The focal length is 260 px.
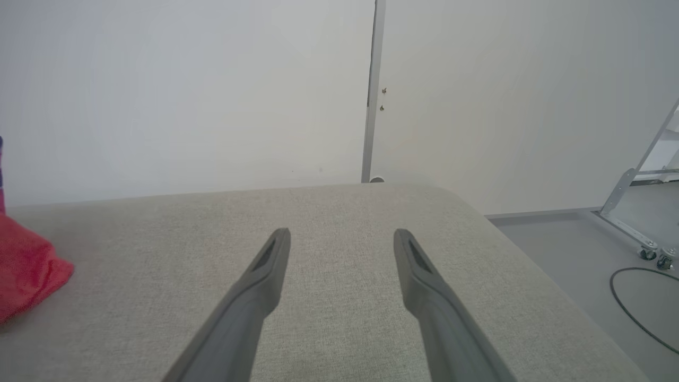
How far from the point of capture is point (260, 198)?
39.4 cm

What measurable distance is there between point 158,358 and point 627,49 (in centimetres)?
109.1

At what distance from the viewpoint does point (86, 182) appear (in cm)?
52.4

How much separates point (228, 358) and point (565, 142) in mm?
977

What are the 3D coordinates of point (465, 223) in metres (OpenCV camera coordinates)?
(0.175, 0.045, 0.364)

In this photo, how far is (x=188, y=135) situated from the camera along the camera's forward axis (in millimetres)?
520

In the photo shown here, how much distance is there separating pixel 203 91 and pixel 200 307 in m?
0.412

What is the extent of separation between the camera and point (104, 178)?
0.527m

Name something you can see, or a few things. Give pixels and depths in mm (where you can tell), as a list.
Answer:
- grey floor [556, 249]
- loose cable [612, 289]
- wide worktop [340, 213]: 361 mm

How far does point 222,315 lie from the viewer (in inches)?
2.72

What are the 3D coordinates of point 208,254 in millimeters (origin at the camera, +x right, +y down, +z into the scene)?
(-136, 68, 276)

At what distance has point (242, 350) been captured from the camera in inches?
2.64

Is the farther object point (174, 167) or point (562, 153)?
point (562, 153)

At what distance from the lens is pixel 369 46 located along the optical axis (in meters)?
0.503

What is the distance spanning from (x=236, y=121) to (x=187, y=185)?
0.597 ft

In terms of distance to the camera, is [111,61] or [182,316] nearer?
[182,316]

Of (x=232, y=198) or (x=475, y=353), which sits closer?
(x=475, y=353)

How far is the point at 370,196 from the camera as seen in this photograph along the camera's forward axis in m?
0.412
